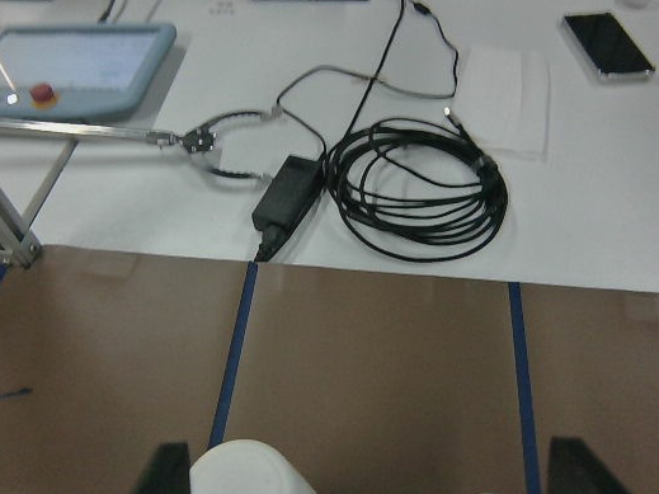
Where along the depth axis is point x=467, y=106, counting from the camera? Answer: I'd estimate 792 mm.
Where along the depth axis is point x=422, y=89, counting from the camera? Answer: I'd estimate 823 mm.
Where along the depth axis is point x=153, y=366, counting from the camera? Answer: I'd estimate 495 mm.
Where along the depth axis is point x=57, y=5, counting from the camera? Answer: I'd estimate 1010 mm.
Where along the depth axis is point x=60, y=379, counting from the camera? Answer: I'd estimate 491 mm.
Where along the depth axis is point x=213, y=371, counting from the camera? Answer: I'd estimate 490 mm.
